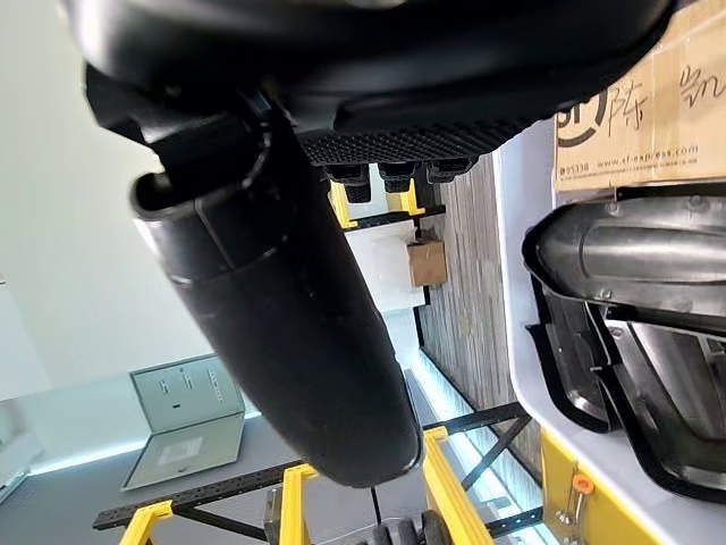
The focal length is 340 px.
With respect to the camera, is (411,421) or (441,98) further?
(411,421)

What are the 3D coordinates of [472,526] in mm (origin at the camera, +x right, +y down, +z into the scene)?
(236, 513, 717)

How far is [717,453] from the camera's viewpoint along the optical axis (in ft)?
1.083

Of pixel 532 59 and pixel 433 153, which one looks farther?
pixel 433 153

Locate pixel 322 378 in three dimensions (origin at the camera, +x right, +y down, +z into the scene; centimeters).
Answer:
(-0.8, 2.0, 7.1)

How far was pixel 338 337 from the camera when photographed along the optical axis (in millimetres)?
69

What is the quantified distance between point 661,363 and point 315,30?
1.570ft

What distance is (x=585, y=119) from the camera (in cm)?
37.5

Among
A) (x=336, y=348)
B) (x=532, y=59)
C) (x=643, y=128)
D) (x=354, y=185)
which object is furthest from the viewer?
(x=643, y=128)

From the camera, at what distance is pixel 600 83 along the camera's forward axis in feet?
0.171

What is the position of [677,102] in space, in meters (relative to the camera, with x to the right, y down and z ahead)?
(0.265, -0.149, 0.282)

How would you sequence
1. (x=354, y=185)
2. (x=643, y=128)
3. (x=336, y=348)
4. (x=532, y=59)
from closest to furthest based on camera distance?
(x=532, y=59) → (x=336, y=348) → (x=354, y=185) → (x=643, y=128)

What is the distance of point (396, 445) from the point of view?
0.084 m

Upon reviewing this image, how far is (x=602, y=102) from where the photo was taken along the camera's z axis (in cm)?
35.2

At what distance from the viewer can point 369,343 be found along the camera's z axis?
0.074 m

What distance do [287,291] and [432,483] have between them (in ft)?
3.170

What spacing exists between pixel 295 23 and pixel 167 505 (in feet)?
3.995

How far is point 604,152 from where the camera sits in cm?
36.0

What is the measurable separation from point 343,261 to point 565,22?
0.158 ft

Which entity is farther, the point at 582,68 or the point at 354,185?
the point at 354,185

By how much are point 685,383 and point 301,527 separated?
803mm

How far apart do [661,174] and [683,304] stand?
0.395 ft

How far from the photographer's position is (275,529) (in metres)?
0.843
